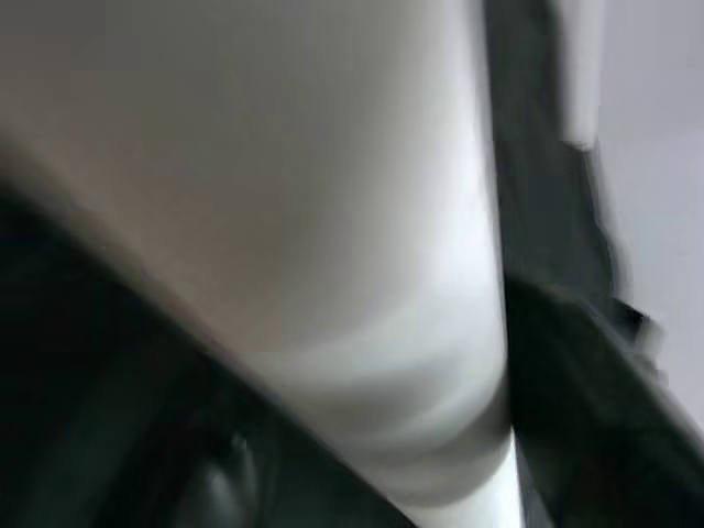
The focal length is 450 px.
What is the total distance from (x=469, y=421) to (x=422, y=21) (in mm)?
57

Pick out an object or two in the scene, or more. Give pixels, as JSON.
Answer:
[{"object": "white tube", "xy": [331, 253]}]

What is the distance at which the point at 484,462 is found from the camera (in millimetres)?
74

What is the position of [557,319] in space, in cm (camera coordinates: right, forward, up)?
(2.9, 6.6, -0.8)

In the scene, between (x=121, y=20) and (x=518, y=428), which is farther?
(x=518, y=428)

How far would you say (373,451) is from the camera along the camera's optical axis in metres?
0.068

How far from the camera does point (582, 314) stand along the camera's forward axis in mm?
67

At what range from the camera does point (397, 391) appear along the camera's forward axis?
6.1cm

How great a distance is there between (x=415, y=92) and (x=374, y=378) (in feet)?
0.131

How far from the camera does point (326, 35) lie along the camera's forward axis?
5.2 centimetres

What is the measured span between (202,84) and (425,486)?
7.1 centimetres

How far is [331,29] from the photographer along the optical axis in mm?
52

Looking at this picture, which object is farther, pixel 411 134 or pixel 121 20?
pixel 411 134

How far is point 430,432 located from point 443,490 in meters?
0.020

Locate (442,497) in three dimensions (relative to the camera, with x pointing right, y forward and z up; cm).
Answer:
(1.5, 8.0, -4.2)

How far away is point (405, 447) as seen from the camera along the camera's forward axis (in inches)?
2.66

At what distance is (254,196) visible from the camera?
6.2cm
